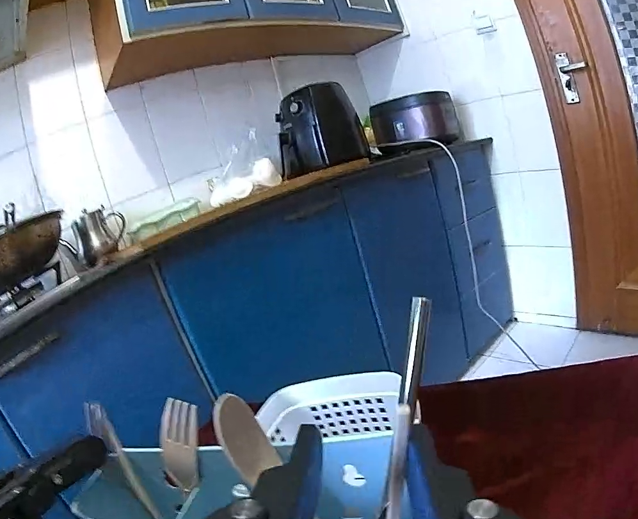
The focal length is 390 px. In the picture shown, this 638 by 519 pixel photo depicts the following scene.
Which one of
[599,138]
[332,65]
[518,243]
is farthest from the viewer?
[332,65]

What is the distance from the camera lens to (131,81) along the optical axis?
1068 millimetres

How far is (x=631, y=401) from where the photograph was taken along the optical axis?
0.843ft

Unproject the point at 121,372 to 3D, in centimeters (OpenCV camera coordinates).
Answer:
(-35.6, 18.2, 61.4)

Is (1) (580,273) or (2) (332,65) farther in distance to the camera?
(2) (332,65)

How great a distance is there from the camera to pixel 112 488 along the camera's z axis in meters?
0.190

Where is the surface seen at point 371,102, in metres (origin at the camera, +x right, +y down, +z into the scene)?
(0.221, -0.732, 1.702)

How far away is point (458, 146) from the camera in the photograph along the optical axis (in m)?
1.224

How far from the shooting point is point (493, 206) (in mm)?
1398

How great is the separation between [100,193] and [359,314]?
0.836 meters

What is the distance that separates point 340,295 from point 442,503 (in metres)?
0.857

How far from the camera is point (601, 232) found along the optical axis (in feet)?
3.631

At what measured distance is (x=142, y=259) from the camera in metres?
0.652

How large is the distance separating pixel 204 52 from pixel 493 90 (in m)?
1.005

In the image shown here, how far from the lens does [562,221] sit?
1.239 m

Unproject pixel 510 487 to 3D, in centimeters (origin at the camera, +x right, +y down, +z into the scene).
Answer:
(14.4, 16.8, 23.3)

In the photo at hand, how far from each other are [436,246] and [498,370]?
51.4 centimetres

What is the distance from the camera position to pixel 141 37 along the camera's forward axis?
0.818 m

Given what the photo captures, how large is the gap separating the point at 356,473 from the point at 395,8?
171.8 cm

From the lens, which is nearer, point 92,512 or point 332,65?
point 92,512

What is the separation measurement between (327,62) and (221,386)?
1397 millimetres

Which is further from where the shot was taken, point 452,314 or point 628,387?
point 452,314

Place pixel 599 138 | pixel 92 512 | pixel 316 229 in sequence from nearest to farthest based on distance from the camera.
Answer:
pixel 92 512
pixel 316 229
pixel 599 138
